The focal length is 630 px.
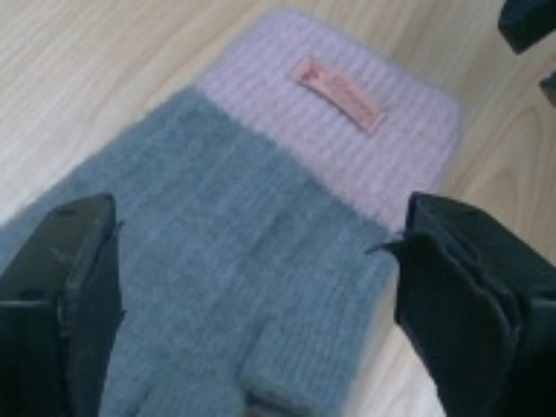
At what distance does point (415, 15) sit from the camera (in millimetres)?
295

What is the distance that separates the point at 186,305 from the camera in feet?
0.56

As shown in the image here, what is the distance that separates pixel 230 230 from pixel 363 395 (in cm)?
6.6

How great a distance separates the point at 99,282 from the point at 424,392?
0.454ft

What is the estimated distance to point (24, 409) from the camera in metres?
0.08

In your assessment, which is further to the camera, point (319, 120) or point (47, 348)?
point (319, 120)

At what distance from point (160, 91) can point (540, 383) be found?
0.19 metres

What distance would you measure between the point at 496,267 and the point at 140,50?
19.3cm

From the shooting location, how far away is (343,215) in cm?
19.0

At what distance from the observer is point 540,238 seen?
0.24 metres

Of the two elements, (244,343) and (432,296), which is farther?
(244,343)

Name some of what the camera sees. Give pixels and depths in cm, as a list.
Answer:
- cuff (331, 111): 19.8 cm

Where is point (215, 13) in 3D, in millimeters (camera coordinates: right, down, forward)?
(-27, -81, 266)

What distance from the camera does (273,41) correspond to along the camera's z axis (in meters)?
0.21

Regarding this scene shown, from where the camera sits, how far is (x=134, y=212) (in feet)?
0.59

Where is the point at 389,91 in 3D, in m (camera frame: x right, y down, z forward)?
(0.035, -0.037, 0.206)

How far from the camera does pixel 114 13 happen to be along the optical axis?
0.831 feet

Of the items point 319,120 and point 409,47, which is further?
point 409,47
